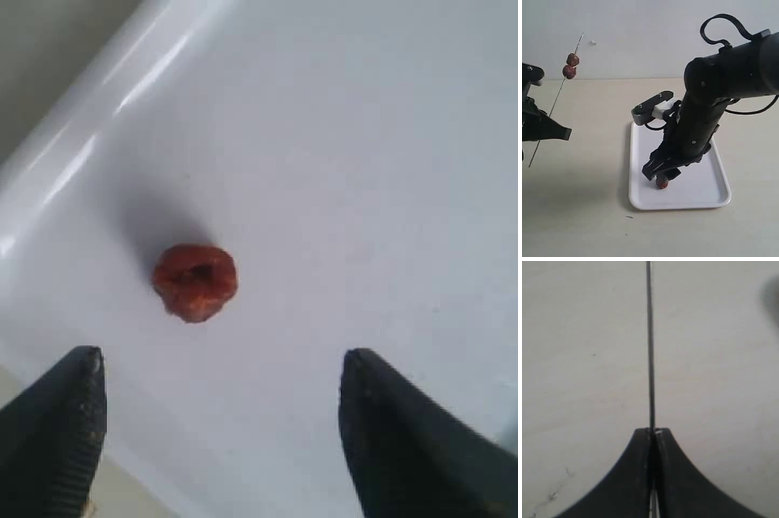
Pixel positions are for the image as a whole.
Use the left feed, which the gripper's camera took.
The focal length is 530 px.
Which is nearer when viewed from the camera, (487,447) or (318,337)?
(487,447)

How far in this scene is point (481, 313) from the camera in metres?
0.177

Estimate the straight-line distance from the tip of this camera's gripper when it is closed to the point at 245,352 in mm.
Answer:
55

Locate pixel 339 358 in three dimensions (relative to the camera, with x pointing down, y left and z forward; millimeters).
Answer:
(32, -26, 178)

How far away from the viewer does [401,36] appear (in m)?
0.164

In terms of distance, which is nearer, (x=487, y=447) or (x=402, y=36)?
(x=487, y=447)

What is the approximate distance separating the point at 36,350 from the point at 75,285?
2.6 cm

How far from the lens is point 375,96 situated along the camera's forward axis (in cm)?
16.6

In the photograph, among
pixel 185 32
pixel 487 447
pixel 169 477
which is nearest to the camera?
pixel 487 447

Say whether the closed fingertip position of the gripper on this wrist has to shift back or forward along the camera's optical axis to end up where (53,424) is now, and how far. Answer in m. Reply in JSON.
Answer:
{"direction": "back", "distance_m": 0.035}

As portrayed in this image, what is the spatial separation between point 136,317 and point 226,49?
3.52 inches

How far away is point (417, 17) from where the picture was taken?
16.3 centimetres

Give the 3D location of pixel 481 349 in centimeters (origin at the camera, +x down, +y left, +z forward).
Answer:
(2.9, -7.1, 17.9)

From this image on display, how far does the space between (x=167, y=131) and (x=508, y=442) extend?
0.149 meters

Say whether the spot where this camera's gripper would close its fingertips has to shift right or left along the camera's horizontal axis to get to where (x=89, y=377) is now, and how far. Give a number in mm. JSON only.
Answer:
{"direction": "left", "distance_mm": 24}

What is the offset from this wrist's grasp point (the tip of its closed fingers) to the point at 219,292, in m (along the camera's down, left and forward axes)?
(-0.017, 0.003, 0.033)

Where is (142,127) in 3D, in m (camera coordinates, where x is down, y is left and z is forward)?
(-0.041, 0.037, 0.165)

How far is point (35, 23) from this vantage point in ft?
0.533

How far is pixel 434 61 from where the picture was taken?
0.165 meters

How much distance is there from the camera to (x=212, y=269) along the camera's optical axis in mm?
156

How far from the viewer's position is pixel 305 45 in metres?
0.163

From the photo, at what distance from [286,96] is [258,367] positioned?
87 millimetres

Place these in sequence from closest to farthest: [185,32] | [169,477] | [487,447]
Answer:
[487,447]
[185,32]
[169,477]

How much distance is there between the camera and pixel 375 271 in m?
0.174

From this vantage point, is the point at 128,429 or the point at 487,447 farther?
the point at 128,429

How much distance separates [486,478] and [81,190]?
137mm

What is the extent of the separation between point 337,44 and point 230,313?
9.1cm
